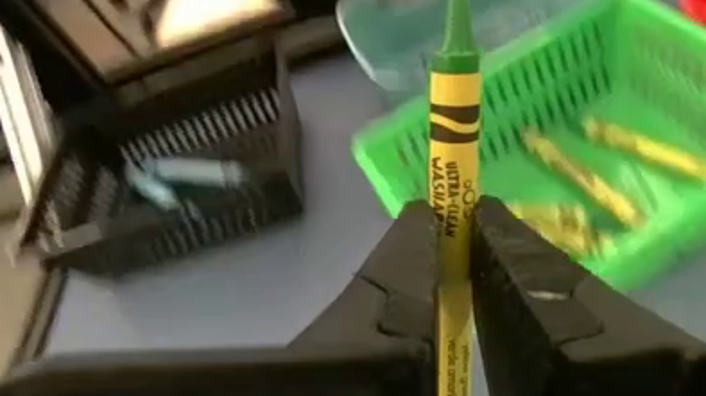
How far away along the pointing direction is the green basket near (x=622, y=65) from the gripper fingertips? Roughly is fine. 19 cm
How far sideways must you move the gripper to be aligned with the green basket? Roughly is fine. right: 10 cm
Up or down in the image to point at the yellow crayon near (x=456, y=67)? up
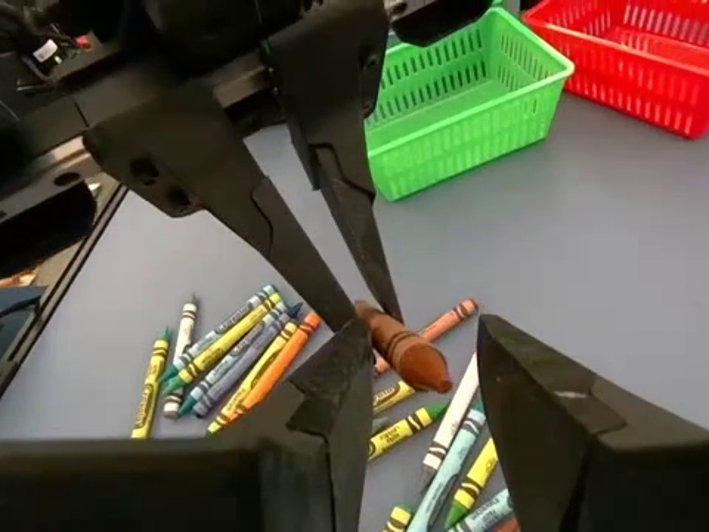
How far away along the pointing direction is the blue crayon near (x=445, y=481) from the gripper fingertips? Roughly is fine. 8 cm
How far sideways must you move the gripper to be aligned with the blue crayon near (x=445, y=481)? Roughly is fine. right: 2 cm
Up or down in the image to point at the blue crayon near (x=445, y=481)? down
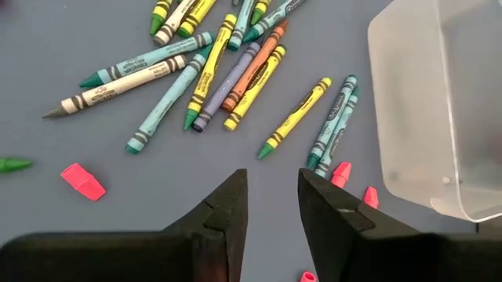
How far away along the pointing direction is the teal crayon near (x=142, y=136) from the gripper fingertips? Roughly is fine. 6 cm
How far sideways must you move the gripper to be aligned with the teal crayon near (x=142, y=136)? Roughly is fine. left: 8 cm
